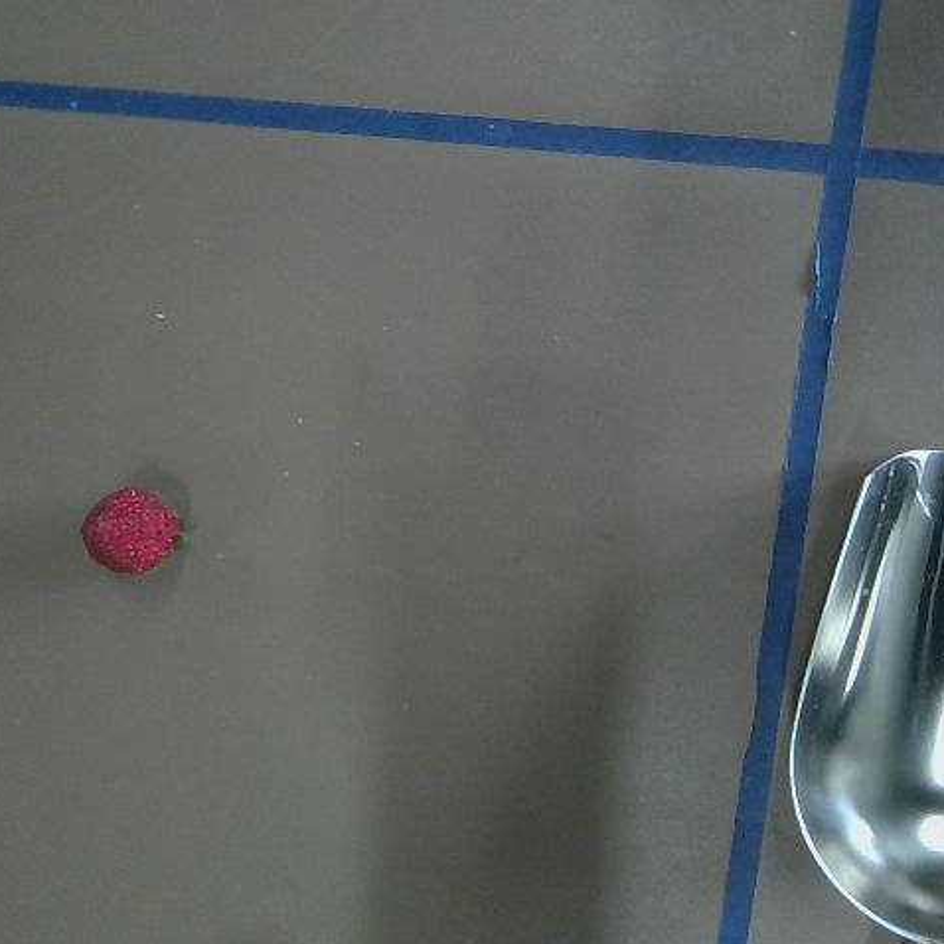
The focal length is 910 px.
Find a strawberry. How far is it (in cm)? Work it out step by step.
Pixel: (131, 532)
Edges: (99, 563), (162, 500)
Span in the image = √((162 − 99)² + (563 − 500)²) = 89 px
Physical span ≈ 3.0 cm
Distance = focal length × physical span ÷ span in the image = 910 × 3.0 ÷ 89 = 30.7 cm
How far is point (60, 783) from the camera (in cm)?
35.2
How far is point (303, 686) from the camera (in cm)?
33.8
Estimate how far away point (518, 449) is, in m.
0.325
